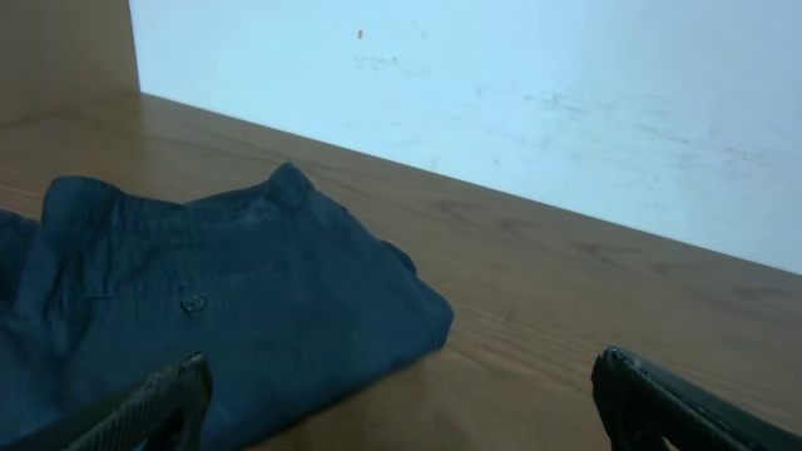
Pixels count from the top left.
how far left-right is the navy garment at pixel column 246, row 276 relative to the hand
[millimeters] Around 118 millimetres to the left.
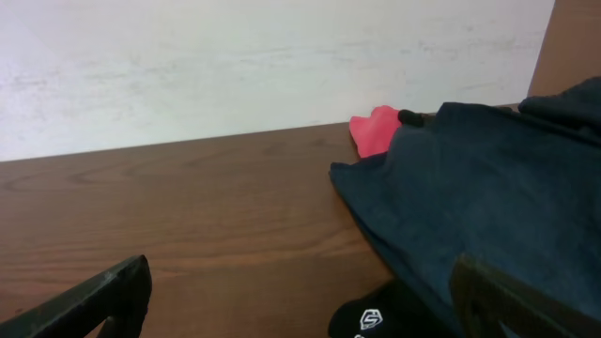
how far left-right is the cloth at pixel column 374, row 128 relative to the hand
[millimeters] Around 121 millimetres to the right.
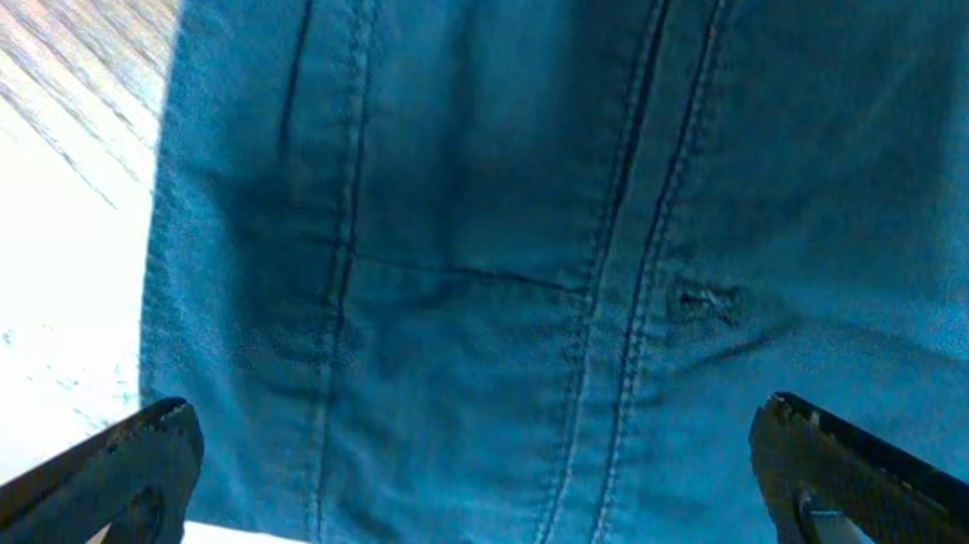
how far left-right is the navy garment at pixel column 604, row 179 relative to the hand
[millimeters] Around 33 millimetres to the right.
